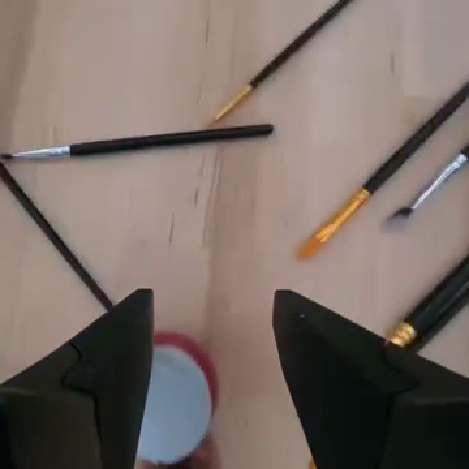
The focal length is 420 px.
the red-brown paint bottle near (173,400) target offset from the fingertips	left by 1.1 cm / down by 3.2 cm / forward by 0.3 cm
